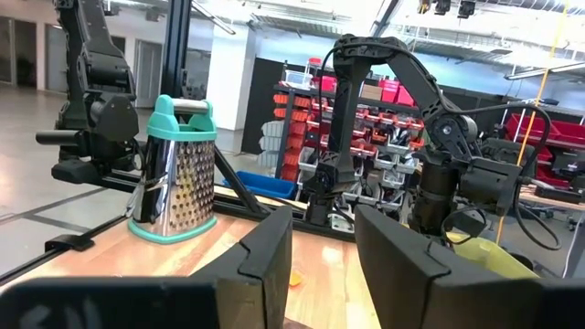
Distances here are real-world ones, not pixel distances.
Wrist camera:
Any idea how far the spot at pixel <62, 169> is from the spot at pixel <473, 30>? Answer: The Euclidean distance from the spot at pixel <62, 169> to the spot at pixel <473, 30> measures 4.79 m.
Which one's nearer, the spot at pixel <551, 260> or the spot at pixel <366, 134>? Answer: Checking the spot at pixel <551, 260> against the spot at pixel <366, 134>, the one with less depth is the spot at pixel <366, 134>.
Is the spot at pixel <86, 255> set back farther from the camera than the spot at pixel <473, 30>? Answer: No.
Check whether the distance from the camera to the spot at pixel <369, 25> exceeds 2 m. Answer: Yes.
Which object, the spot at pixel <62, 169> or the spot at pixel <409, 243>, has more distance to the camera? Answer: Out of the spot at pixel <62, 169> and the spot at pixel <409, 243>, the one further from the camera is the spot at pixel <62, 169>.
